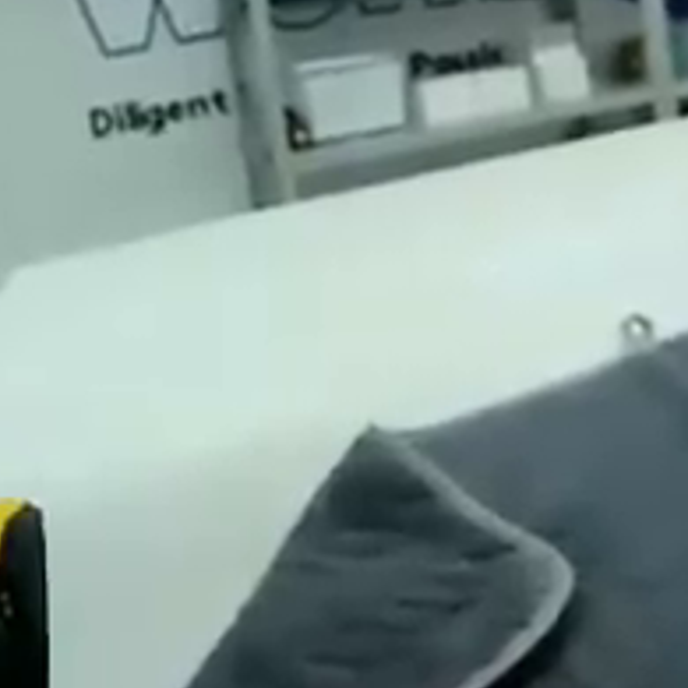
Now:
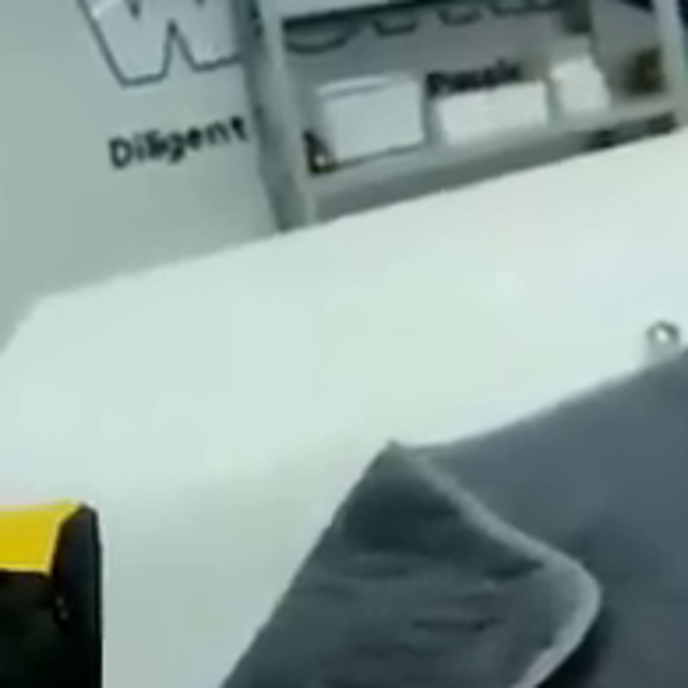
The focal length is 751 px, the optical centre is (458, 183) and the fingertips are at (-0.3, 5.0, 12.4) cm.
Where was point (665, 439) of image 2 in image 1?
[642, 429]
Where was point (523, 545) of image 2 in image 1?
[499, 528]
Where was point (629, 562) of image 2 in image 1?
[603, 548]
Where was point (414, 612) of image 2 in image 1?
[394, 590]
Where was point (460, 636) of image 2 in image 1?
[438, 615]
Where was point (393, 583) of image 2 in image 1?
[372, 562]
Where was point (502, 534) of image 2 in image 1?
[479, 517]
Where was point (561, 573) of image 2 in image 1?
[535, 557]
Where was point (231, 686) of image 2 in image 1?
[216, 658]
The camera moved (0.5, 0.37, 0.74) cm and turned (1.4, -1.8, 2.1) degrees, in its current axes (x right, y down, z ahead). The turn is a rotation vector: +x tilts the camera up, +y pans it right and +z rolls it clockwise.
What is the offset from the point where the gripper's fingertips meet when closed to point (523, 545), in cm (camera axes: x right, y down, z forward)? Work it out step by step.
In image 1: (499, 528)
Lens distortion: too large to triangulate
Depth ≈ 25.6 cm
Right of the camera ≈ 2.4 cm
Down from the camera ≈ 13.5 cm
From the fingertips = (right, down, depth) - fingertips = (2.4, 13.5, 25.6) - (-0.3, 5.0, 12.4) = (2.7, 8.5, 13.2) cm
Would the fingertips close on that exact spot? no
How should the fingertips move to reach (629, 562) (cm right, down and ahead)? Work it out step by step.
In image 1: (603, 548)
Lens distortion: too large to triangulate
Depth ≈ 24.9 cm
Right of the camera ≈ 6.4 cm
Down from the camera ≈ 14.1 cm
From the fingertips = (right, down, depth) - fingertips = (6.4, 14.1, 24.9) - (-0.3, 5.0, 12.4) = (6.7, 9.1, 12.5) cm
Would the fingertips close on that exact spot? no
